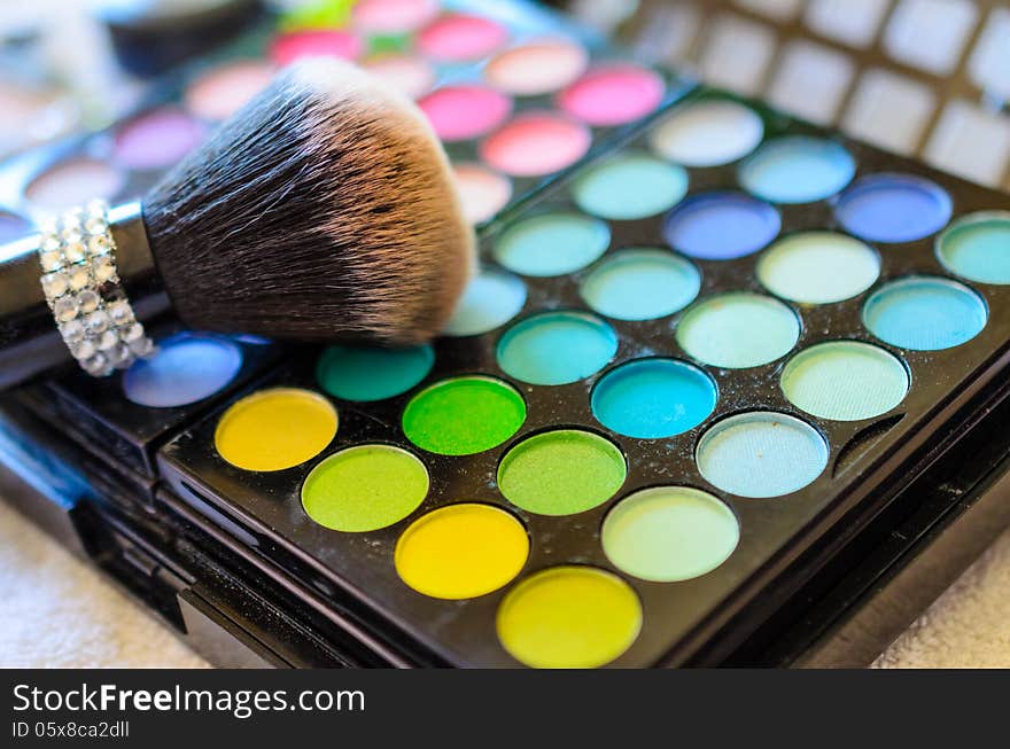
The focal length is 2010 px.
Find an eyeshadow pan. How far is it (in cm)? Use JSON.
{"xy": [569, 618], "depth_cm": 28.7}
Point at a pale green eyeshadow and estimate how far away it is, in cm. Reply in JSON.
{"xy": [845, 381], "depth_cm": 31.5}
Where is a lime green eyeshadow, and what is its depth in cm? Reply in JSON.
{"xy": [365, 489], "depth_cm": 30.9}
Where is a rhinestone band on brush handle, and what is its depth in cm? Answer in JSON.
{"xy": [90, 290], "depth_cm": 30.8}
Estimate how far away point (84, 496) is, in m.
0.334
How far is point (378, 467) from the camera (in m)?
0.314
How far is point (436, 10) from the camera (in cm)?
41.5
